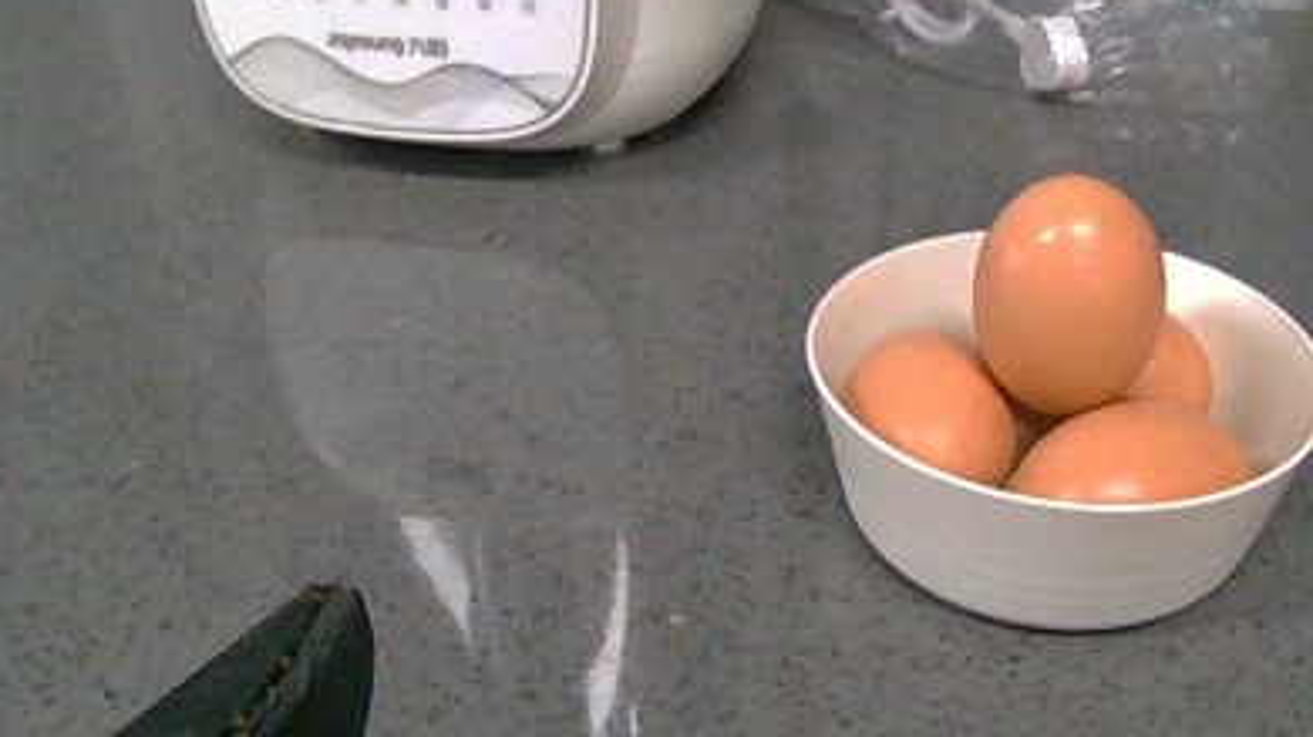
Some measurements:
**What's the distance from my viewpoint to the egg @ (1072, 270)?
A: 15cm
B: 57cm
C: 7cm
D: 29cm**
D: 29cm

**What's the distance from my viewpoint to the white bowl @ (1058, 567)?
A: 27cm
B: 43cm
C: 69cm
D: 17cm**
A: 27cm

**the egg @ (1072, 270), width
A: 4cm
B: 17cm
C: 8cm
D: 2cm**
A: 4cm

